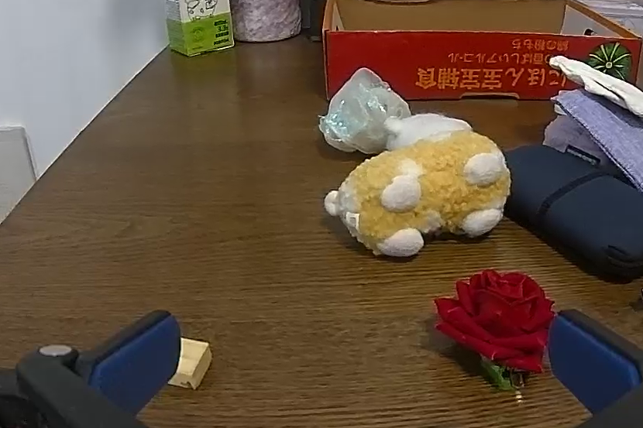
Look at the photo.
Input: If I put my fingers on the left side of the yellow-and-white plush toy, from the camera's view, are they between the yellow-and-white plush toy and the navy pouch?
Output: no
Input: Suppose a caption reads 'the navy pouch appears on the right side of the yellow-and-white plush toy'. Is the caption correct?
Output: yes
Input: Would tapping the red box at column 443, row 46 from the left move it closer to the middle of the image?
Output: no
